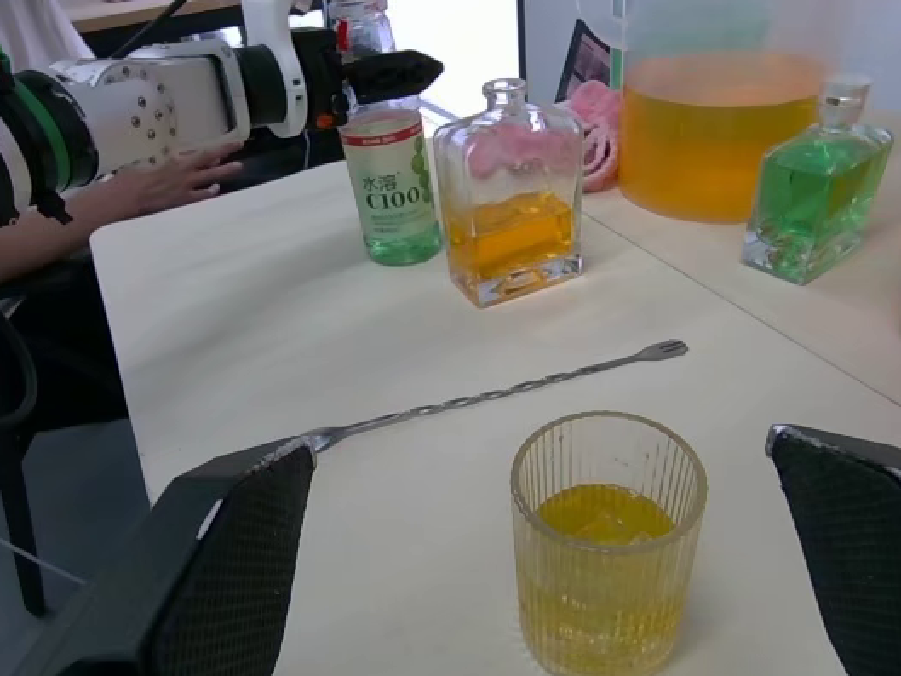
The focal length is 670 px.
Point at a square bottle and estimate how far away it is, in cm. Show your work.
Location: (511, 196)
Edges: (499, 79), (527, 293)
Size in pixels = sqrt((527 - 499)**2 + (293 - 79)**2) = 216 px
Actual size ~ 14.6 cm
Depth = focal length * actual size / size in pixels = 670 * 14.6 / 216 = 45.3 cm
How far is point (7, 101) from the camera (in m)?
0.323
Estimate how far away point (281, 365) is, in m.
0.449
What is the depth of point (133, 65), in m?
0.367
